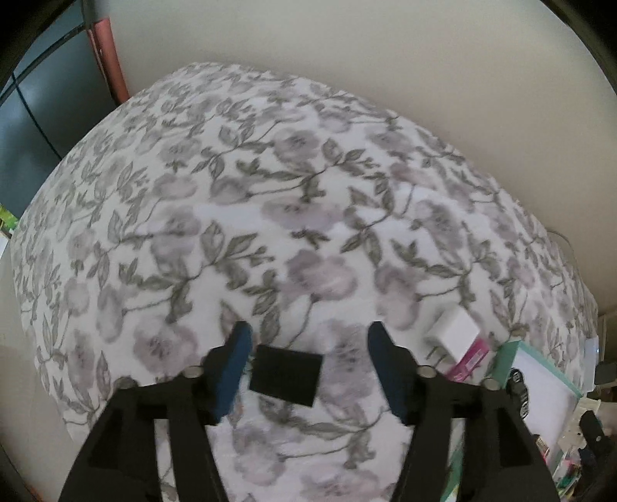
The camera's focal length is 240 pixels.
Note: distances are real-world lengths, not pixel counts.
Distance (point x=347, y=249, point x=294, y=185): 97 mm.
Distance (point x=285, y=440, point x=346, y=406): 62 mm.
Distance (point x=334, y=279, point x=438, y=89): 372 mm.
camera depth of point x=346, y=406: 178 mm.
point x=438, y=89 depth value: 272 mm.
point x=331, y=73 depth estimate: 355 mm.
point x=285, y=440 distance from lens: 163 mm.
